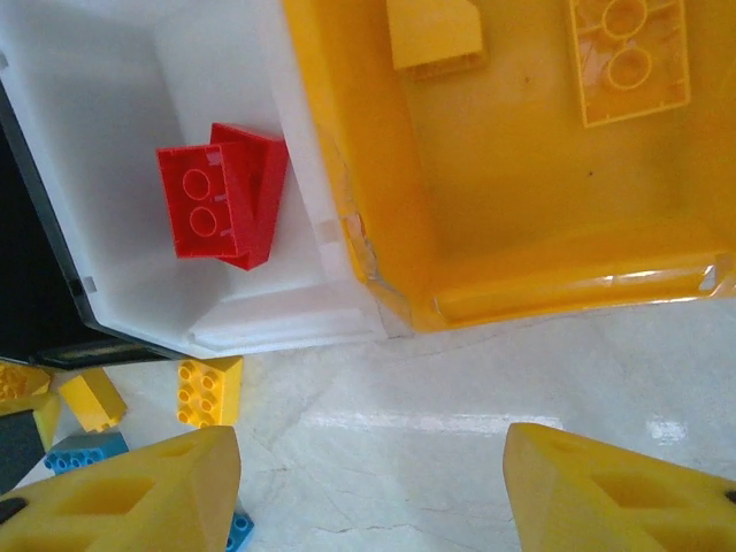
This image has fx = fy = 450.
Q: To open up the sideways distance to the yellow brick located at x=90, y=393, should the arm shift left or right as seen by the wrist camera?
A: right
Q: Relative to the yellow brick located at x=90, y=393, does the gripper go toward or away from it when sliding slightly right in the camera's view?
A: away from
